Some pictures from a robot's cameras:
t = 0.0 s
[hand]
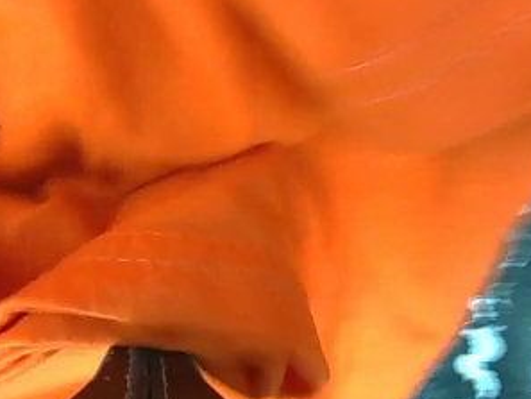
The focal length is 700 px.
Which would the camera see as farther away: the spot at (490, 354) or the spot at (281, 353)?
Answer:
spot at (490, 354)
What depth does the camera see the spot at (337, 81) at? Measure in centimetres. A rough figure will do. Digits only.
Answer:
13
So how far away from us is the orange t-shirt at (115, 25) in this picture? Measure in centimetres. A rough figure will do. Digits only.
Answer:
13
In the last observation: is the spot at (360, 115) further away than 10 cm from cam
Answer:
yep
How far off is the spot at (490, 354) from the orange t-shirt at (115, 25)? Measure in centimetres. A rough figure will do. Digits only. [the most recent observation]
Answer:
12
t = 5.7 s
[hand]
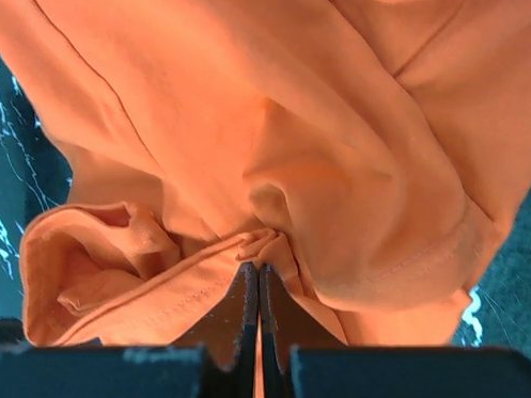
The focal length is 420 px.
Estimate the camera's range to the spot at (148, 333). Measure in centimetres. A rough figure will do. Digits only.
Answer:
19
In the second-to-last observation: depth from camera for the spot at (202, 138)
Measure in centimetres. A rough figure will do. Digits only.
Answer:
14
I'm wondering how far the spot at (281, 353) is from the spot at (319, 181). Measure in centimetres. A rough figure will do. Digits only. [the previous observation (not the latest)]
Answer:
4
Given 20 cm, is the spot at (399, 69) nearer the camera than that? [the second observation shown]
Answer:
yep
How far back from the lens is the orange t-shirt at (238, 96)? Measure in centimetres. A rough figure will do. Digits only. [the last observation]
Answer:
15
